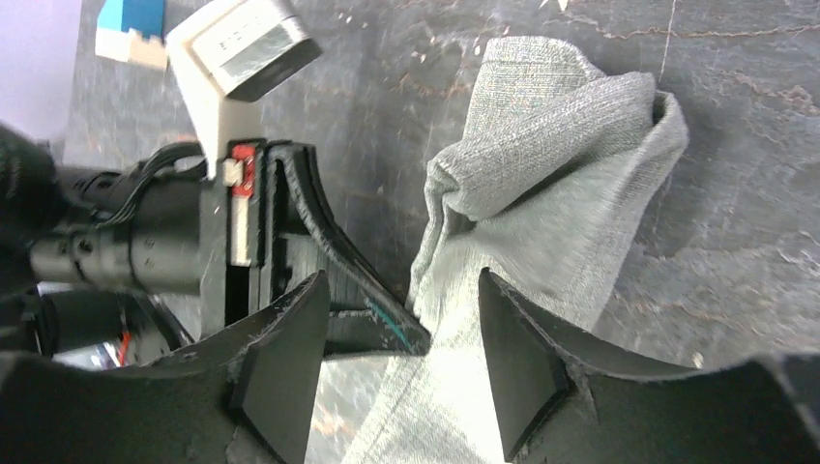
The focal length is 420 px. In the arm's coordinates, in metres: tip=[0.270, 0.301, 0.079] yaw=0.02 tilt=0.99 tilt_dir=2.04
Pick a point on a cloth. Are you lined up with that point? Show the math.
Cloth: pixel (541, 186)
Going straight down, the gripper lands at: (468, 265)
Gap right in the image ≈ 0.035 m
Gap up in the image ≈ 0.035 m
Image right, in the arm's axes = (cos(yaw), sin(yaw)) = (cos(0.02), sin(0.02)) = (1.000, 0.020)
Image up, in the arm's axes = (-sin(yaw), cos(yaw)) = (-0.020, 1.000)
Move = gap right · image right + gap up · image up = 0.035 · (1.000, 0.020) + 0.035 · (-0.020, 1.000) = (0.034, 0.036) m
Target = tip + move = (0.270, 0.301) + (0.034, 0.036) = (0.304, 0.337) m
Length of the move = √(0.034² + 0.036²) = 0.050 m
Lined up (within 0.02 m)? 0.050 ≥ 0.02, so no
